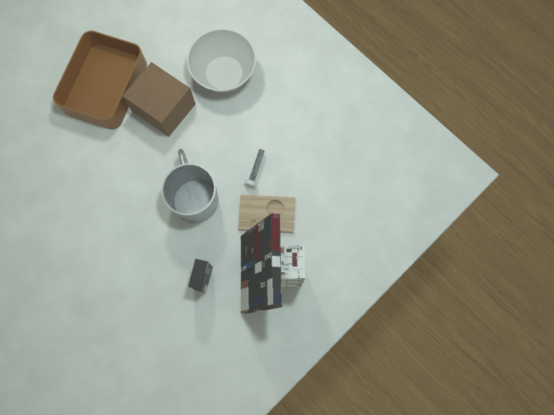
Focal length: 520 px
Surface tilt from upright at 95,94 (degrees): 90 degrees
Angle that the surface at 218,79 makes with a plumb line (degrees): 90 degrees
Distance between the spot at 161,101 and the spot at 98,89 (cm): 16.1 cm
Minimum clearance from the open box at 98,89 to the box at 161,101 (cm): 0.9 cm
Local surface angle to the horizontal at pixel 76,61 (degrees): 90 degrees
